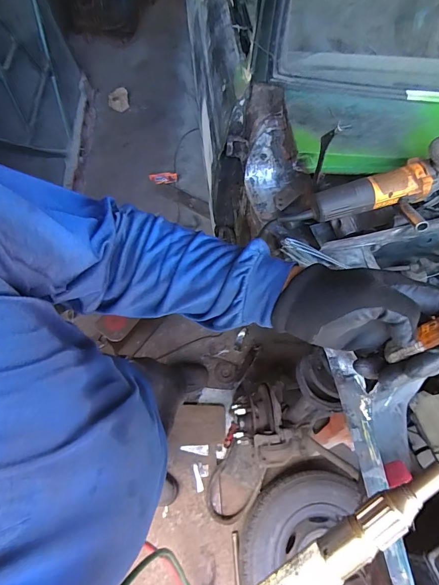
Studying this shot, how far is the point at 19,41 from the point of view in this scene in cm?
137.7

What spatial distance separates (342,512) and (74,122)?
2128mm

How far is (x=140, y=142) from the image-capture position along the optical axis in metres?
1.95

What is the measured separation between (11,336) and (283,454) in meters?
0.88

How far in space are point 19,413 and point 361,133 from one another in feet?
2.35

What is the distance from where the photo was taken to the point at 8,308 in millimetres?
247

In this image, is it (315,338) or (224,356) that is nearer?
(315,338)

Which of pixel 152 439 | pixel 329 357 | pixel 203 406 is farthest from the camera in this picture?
pixel 203 406

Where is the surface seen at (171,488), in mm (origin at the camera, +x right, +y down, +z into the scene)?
(-172, 710, 1311)

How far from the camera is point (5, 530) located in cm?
24.2

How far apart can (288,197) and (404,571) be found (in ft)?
2.11

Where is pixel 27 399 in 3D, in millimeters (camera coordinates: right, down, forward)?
(-130, 72, 246)

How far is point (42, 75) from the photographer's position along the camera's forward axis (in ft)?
5.05

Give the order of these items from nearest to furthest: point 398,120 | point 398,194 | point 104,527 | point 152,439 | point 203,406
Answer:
point 104,527
point 152,439
point 398,194
point 398,120
point 203,406

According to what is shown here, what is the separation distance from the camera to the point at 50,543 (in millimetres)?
279

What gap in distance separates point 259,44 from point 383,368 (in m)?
0.73

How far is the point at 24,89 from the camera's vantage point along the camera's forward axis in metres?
1.40

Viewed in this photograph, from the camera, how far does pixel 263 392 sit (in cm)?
105.2

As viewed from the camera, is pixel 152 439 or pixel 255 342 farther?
pixel 255 342

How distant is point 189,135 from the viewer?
6.871 ft

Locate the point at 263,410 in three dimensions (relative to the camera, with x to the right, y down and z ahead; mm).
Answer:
(130, 340, 1028)

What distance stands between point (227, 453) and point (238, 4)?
1.53 metres

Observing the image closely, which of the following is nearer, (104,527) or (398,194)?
(104,527)
